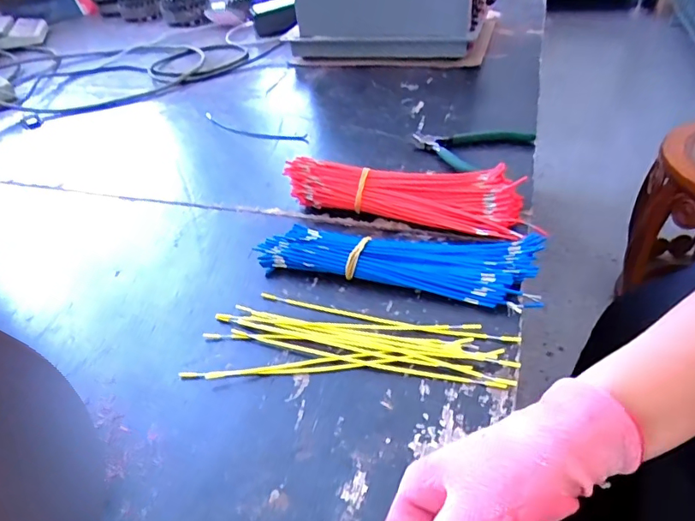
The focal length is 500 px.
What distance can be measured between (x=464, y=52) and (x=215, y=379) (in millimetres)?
662

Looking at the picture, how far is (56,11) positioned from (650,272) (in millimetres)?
1588

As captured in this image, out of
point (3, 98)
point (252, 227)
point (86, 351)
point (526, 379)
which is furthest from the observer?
point (526, 379)

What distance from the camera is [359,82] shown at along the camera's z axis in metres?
0.83

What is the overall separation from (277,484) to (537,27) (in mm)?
865

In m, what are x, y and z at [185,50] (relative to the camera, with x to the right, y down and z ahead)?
(-0.335, -0.434, 1.031)

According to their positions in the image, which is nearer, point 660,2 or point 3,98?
point 3,98

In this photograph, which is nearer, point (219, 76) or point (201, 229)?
point (201, 229)

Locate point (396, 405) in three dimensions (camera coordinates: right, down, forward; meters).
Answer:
(0.037, 0.108, 0.372)

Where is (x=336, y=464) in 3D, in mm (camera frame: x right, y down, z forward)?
(-7, 140, 342)

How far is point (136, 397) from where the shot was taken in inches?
15.67

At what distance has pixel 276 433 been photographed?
14.38 inches

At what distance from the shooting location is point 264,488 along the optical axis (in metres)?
0.33

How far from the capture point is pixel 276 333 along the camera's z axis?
1.423ft

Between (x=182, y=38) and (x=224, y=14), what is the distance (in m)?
0.15

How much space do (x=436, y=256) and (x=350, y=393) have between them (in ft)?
0.50

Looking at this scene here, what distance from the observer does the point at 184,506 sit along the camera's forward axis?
1.083ft

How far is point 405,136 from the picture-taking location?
670 millimetres

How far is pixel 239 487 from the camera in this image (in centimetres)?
33.5

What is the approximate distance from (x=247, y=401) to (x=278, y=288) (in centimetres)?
12.3

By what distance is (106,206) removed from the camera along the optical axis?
0.60 m

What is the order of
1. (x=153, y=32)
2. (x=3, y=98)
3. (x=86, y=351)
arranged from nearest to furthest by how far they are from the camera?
(x=86, y=351) → (x=3, y=98) → (x=153, y=32)

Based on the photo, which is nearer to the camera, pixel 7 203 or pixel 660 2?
pixel 7 203
